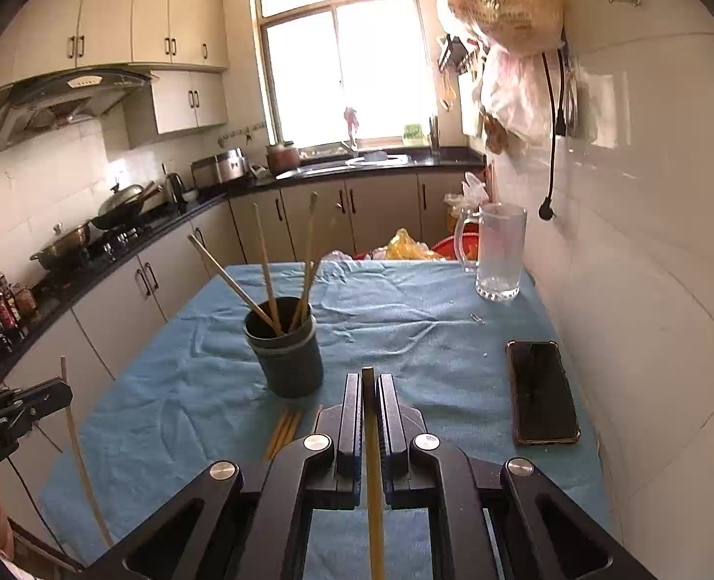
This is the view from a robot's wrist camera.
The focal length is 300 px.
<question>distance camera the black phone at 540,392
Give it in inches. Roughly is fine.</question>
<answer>11 inches or so.</answer>
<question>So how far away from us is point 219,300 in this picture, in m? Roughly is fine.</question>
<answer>0.59 meters, roughly.</answer>
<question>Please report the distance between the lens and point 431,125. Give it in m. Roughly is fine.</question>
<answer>Looks like 1.63 meters.</answer>
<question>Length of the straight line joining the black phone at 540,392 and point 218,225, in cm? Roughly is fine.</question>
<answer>Roughly 170 centimeters.</answer>
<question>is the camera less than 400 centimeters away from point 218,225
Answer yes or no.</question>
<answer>yes</answer>
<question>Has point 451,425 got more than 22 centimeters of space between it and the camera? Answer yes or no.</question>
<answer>yes</answer>
